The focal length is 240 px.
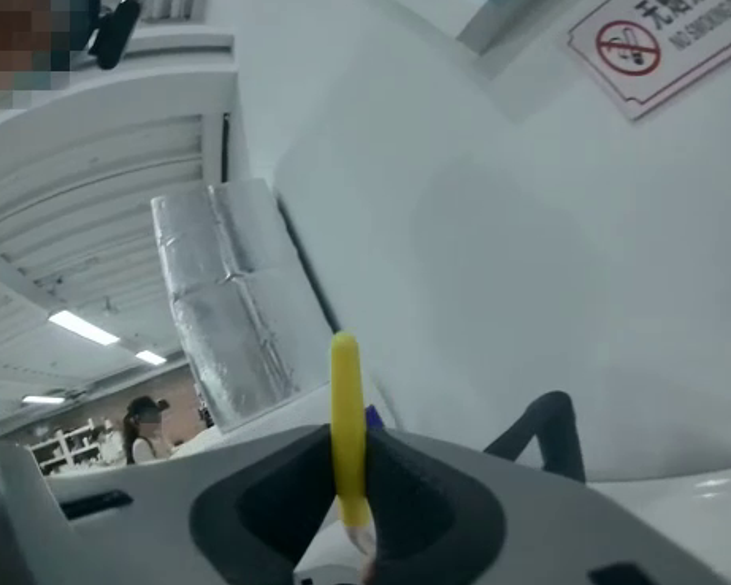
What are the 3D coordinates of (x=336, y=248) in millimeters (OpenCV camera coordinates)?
(-67, -105, 559)

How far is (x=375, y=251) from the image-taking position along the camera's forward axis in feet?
1.512

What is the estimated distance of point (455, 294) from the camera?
0.343 m

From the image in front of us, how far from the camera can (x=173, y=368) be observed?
390.8 centimetres

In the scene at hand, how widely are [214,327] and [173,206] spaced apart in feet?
1.271

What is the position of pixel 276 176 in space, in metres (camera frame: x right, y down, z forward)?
(-0.291, -0.389, 0.735)

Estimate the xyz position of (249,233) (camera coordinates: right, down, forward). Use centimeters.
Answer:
(-32.7, -17.1, 63.5)

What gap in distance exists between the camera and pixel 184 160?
4.429 feet

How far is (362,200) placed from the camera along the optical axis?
17.74 inches

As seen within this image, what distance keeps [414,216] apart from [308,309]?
0.384 metres

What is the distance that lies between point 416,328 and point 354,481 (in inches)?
13.71

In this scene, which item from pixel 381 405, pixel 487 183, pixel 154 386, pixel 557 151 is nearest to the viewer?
pixel 557 151

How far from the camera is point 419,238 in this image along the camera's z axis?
1.220 ft

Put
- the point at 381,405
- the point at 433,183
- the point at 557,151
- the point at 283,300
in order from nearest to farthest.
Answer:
the point at 557,151 < the point at 433,183 < the point at 381,405 < the point at 283,300

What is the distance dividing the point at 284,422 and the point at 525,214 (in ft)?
1.758

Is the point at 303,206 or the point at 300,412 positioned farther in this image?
the point at 303,206

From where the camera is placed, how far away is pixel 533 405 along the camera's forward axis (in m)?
0.183

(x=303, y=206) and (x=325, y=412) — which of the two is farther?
(x=303, y=206)

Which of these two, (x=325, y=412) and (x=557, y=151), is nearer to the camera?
(x=557, y=151)

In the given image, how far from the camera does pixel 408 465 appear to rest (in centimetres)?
6.8

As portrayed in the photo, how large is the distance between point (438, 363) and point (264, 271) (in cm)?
48.9

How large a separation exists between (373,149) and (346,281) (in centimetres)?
28.7

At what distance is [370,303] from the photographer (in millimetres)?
512
